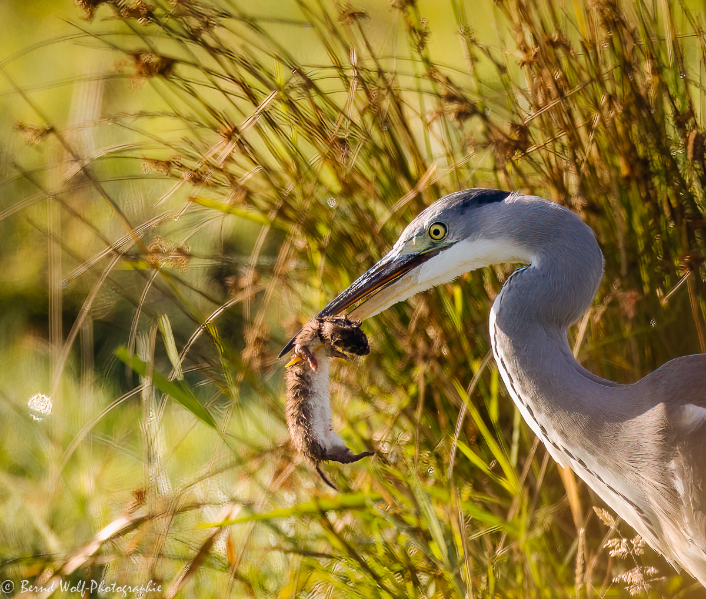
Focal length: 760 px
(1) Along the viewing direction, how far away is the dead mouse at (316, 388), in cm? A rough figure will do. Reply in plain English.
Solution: The distance from the camera to the dead mouse at (316, 388) is 53 centimetres.
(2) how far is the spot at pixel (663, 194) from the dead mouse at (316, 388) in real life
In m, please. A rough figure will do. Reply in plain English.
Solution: The direct distance between the dead mouse at (316, 388) and the spot at pixel (663, 194) works out to 0.40 metres.
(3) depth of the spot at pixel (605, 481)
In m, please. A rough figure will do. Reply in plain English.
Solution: From the lens, the spot at pixel (605, 481) is about 0.57 metres away.
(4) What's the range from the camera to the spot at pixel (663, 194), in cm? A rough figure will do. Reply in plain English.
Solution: From where the picture was taken, the spot at pixel (663, 194) is about 71 centimetres away.
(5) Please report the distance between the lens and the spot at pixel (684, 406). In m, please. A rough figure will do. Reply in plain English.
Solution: The spot at pixel (684, 406) lies at roughly 0.54 metres from the camera.
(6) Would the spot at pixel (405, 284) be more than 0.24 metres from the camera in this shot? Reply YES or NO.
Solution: YES.
